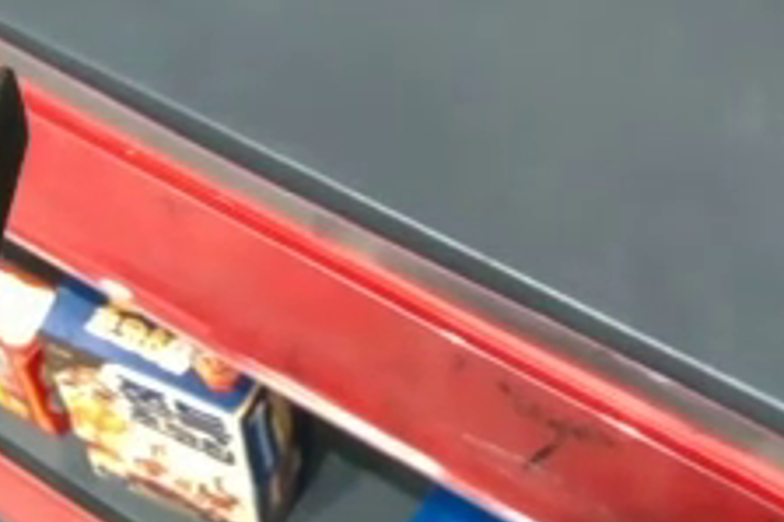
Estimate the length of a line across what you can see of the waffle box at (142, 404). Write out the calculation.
True span ~ 14.5 cm
Edges: (48, 357), (298, 483)
Span in the image = sqrt((298 - 48)**2 + (483 - 357)**2) = 280 px
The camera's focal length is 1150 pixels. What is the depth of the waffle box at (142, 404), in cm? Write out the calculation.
Depth = focal length * true span / span in the image = 1150 * 14.5 / 280 = 59.6 cm
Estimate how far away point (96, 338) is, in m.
0.55
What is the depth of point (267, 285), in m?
0.28
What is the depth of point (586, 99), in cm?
27.9
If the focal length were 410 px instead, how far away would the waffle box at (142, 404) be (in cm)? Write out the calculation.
Depth = focal length * true span / span in the image = 410 * 14.5 / 280 = 21.2 cm
